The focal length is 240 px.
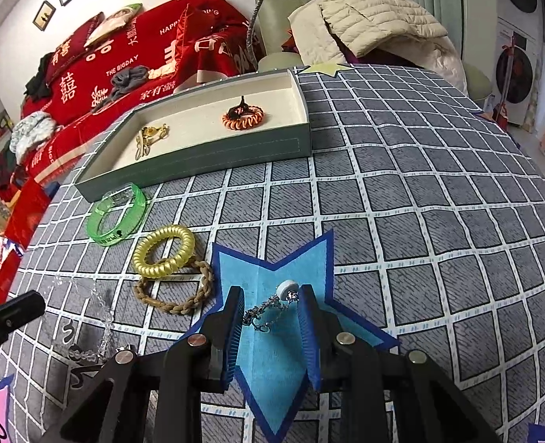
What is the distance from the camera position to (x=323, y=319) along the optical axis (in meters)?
0.091

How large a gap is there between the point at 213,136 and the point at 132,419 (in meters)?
0.293

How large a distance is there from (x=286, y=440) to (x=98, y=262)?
216 mm

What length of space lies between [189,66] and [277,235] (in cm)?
97.6

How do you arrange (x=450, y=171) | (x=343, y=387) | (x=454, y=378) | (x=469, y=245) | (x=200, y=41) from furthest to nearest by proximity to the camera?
(x=200, y=41)
(x=450, y=171)
(x=469, y=245)
(x=454, y=378)
(x=343, y=387)

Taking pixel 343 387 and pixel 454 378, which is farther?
pixel 454 378

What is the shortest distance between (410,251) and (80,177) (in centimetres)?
37.1

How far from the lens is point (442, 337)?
4.14 inches

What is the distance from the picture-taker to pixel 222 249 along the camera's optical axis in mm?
174

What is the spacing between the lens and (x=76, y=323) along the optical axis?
0.488 ft

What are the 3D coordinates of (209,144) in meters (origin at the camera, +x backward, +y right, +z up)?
(-0.211, -0.057, 0.071)

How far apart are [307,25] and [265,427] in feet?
3.022

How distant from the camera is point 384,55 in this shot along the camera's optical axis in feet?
1.775

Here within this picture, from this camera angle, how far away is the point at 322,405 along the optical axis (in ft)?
0.321

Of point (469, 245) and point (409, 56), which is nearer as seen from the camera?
point (469, 245)

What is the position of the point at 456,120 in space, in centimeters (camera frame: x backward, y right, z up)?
(-24.5, 25.6, 14.4)

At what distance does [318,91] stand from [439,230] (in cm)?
28.4

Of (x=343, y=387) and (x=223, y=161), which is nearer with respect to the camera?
(x=343, y=387)

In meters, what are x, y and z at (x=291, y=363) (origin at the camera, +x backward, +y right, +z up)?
(-0.116, 0.011, -0.077)

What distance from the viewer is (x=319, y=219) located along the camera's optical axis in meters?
0.176

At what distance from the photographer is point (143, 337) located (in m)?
0.137

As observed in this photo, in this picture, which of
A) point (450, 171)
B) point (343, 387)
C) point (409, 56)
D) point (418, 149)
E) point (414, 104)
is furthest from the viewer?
point (409, 56)

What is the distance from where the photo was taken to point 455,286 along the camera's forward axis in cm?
12.2
